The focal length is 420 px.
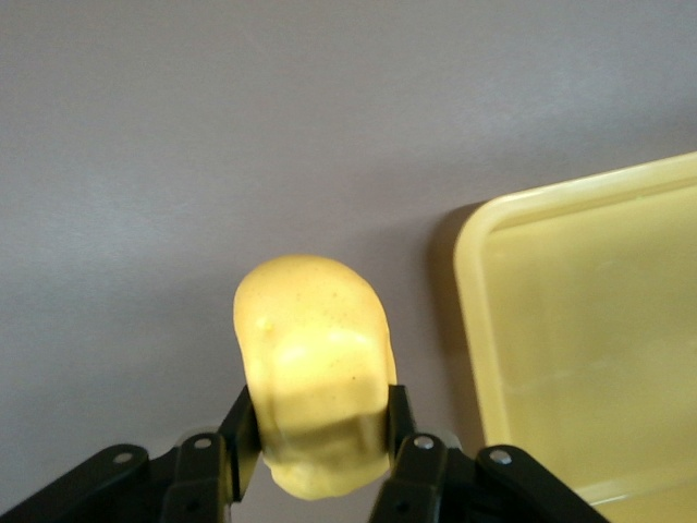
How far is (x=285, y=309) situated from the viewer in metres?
0.138

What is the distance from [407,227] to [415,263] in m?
0.024

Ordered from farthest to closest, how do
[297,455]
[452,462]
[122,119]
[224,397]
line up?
[224,397], [122,119], [297,455], [452,462]

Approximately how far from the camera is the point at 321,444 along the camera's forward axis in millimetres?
136

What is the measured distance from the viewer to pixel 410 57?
25.5 cm

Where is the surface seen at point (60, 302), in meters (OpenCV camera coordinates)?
(-0.187, 0.023, 0.268)

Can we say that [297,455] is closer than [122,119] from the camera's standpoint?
Yes

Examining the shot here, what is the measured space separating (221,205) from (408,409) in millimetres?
180

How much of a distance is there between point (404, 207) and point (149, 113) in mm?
166

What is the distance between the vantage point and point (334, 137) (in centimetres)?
26.1

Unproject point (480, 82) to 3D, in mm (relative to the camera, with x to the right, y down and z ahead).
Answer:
(80, -114, 259)

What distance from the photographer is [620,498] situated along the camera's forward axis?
0.305 m

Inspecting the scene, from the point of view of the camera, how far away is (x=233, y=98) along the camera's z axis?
255 mm

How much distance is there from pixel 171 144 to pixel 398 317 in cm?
17.9

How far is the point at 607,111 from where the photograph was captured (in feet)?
0.875

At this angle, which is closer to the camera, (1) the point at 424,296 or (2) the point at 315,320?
(2) the point at 315,320

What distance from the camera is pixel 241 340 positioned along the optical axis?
0.144m

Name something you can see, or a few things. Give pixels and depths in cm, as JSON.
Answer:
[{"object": "potato", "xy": [313, 371], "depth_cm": 13.4}]
